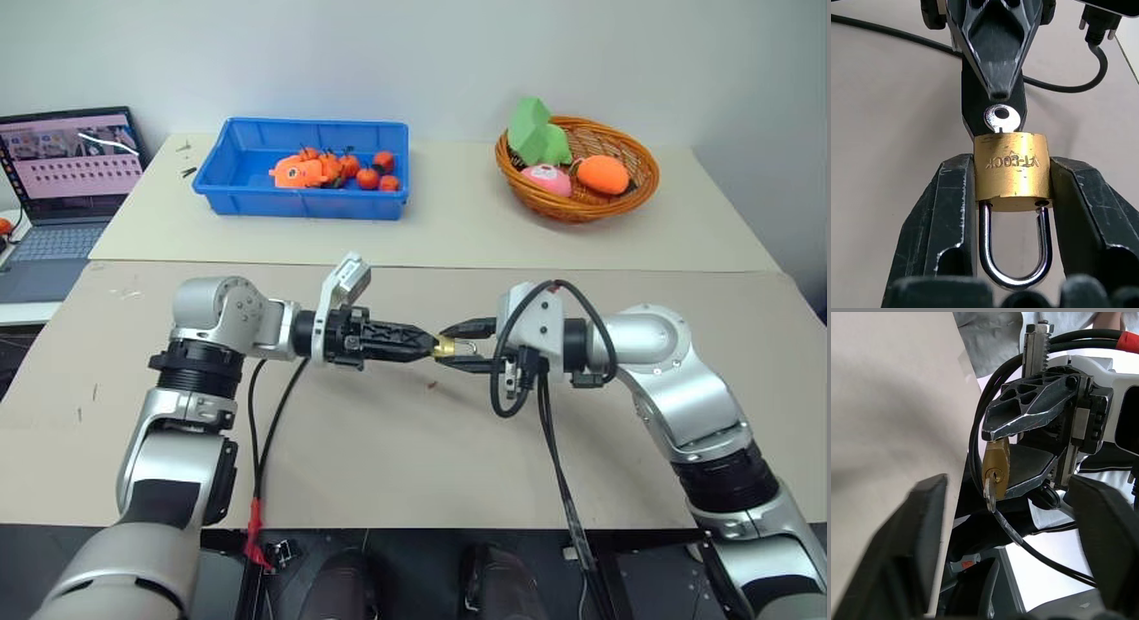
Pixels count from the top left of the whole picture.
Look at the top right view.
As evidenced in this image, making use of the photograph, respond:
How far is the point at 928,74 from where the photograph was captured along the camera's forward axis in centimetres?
25.8

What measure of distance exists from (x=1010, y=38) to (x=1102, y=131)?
216 millimetres

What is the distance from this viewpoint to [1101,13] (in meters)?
0.167

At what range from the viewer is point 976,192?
0.098 m

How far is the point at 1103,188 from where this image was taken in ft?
0.250

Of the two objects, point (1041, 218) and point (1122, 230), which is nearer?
point (1122, 230)

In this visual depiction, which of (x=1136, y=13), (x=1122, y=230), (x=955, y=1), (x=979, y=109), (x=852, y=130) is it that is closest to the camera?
(x=1122, y=230)

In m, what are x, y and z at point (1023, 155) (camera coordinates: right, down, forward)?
(0.012, 0.000, 0.100)

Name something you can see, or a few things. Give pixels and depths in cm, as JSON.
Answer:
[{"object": "key", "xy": [1002, 121], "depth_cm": 11.4}, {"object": "padlock", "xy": [1011, 171], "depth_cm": 9.7}]

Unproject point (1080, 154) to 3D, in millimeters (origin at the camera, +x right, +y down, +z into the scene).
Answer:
(77, 0, 262)

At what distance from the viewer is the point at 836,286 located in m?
0.161

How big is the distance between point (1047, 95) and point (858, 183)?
17.6cm

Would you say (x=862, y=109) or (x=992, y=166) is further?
(x=862, y=109)

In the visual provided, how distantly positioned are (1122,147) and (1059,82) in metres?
0.082

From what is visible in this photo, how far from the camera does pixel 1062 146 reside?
0.854 feet

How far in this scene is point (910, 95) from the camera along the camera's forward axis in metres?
0.240

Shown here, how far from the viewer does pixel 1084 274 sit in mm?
70
